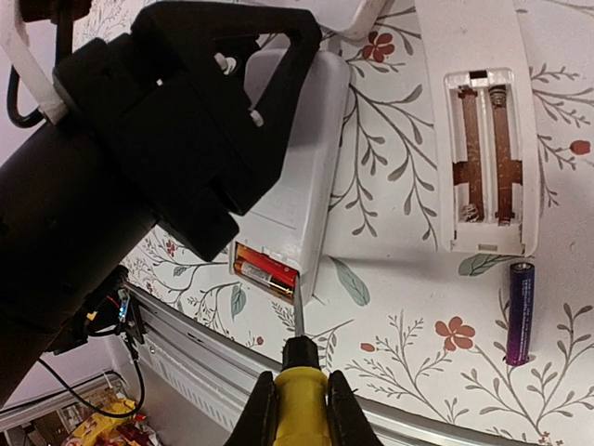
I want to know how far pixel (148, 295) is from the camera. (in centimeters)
About 33.8 centimeters from the camera.
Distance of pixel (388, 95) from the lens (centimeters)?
It's 12.4 centimeters away.
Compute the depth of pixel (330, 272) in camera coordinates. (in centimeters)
16.3 centimeters or so.
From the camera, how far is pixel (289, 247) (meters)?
About 0.155 meters from the camera.
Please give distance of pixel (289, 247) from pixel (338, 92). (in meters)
0.077 meters
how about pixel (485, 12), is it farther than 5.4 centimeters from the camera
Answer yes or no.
Yes.
